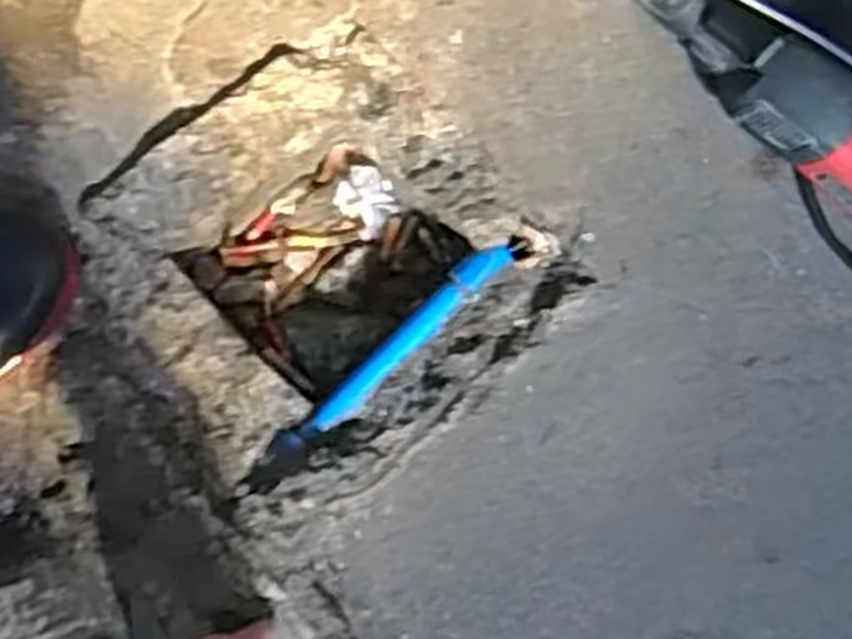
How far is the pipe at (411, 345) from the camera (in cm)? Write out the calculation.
Opposite edges: (300, 444), (509, 241)
Physical span ~ 18.5 cm
Span in the image = sqrt((509 - 300)**2 + (444 - 241)**2) = 291 px
Focal length ~ 1090 px
Depth = focal length * physical span / span in the image = 1090 * 18.5 / 291 = 69.3 cm
